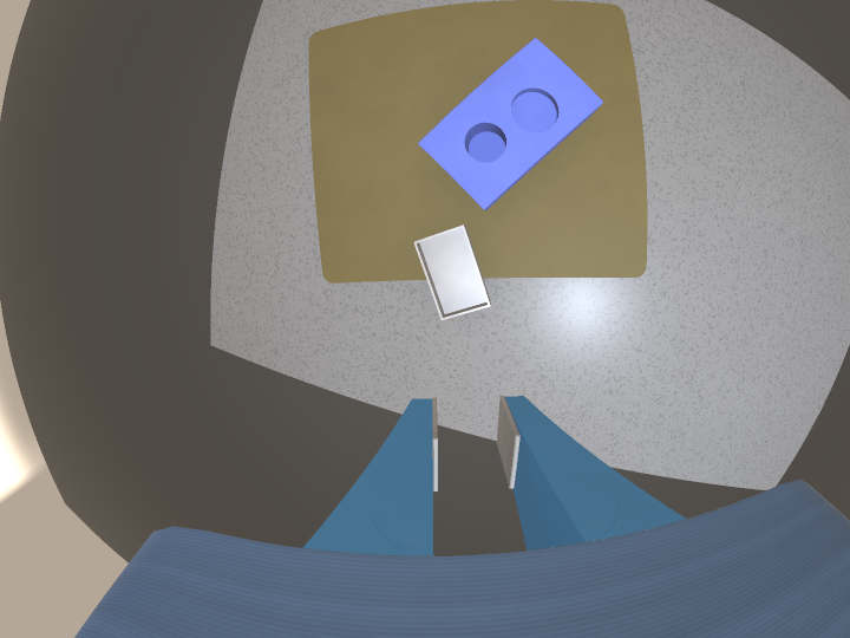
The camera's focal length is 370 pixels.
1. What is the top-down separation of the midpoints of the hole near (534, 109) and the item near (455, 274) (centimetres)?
17.9 centimetres
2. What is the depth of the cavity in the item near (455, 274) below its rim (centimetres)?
1.4 centimetres
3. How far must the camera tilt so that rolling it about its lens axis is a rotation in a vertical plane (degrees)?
70°
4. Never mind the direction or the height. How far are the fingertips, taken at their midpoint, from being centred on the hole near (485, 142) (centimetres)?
12.1 centimetres
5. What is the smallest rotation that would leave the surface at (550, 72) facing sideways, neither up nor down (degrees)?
90°
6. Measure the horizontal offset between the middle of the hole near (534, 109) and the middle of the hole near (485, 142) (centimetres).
5.4 centimetres
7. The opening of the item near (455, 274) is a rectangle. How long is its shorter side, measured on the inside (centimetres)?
5.1 centimetres
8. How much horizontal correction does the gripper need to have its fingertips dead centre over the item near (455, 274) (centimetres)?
4.3 centimetres
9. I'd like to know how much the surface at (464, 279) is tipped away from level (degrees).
0°
